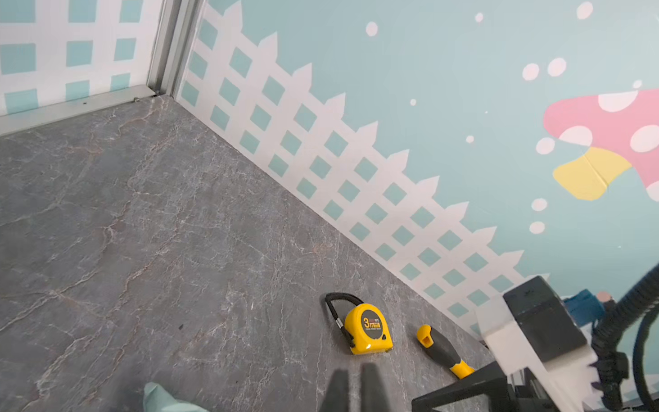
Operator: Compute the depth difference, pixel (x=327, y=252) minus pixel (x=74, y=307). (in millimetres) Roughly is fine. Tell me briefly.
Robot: Estimated 198 mm.
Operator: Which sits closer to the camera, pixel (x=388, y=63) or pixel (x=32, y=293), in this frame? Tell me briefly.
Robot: Should be pixel (x=32, y=293).
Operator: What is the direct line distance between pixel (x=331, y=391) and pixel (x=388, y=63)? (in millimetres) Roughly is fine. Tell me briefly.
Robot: That's roughly 403 mm.
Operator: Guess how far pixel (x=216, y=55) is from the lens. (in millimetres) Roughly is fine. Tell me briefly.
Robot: The depth is 482 mm.
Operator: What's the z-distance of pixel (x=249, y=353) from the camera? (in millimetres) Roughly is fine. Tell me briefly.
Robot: The depth is 298 mm.
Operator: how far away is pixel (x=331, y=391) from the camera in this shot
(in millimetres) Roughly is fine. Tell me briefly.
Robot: Its depth is about 82 mm.
